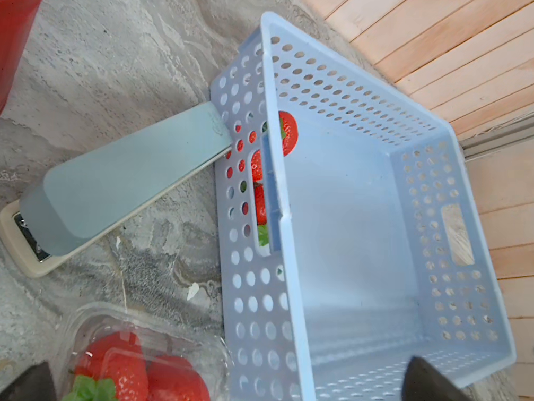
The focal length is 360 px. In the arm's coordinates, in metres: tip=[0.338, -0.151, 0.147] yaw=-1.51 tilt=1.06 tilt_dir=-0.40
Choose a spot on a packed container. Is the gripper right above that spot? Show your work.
Packed container: at (103, 321)
Where the gripper would land: (96, 365)
Gap right in the image: about 0.014 m
Gap up in the image: about 0.020 m
Image right, in the arm's axes = (cos(yaw), sin(yaw)) = (cos(-1.51), sin(-1.51)) = (0.061, -0.998)
Image up, in the arm's axes = (-sin(yaw), cos(yaw)) = (0.998, 0.061)
Move = gap right * image right + gap up * image up = 0.014 * (0.061, -0.998) + 0.020 * (0.998, 0.061) = (0.021, -0.013) m
New position = tip + move = (0.338, -0.151) + (0.021, -0.013) = (0.359, -0.164) m
Length of the move = sqrt(0.021^2 + (-0.013)^2) = 0.025 m
Lined up (within 0.02 m)? 0.025 >= 0.02, so no
